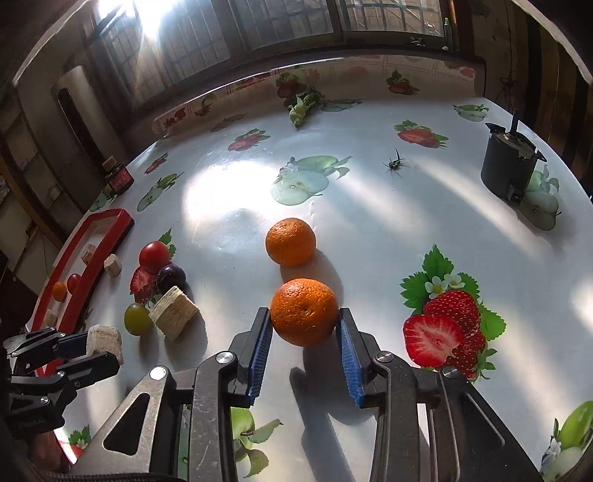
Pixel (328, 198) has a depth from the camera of 20 cm.
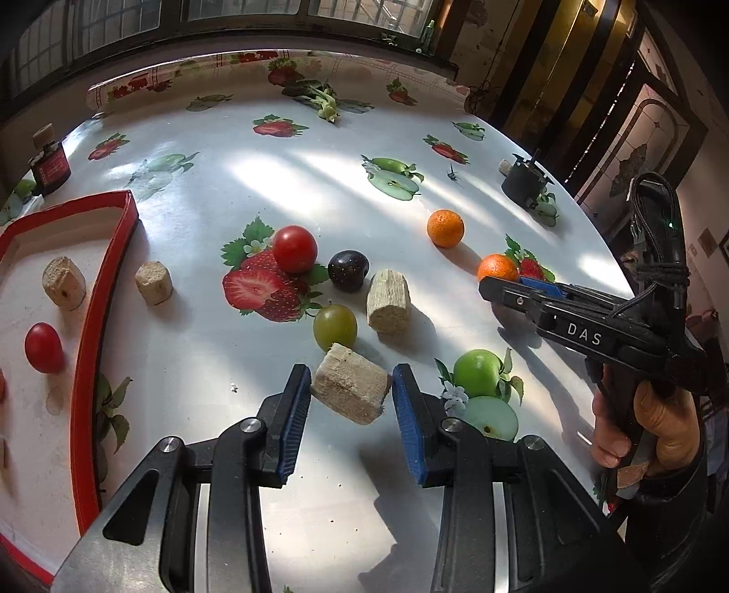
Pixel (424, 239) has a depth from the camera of 24 cm.
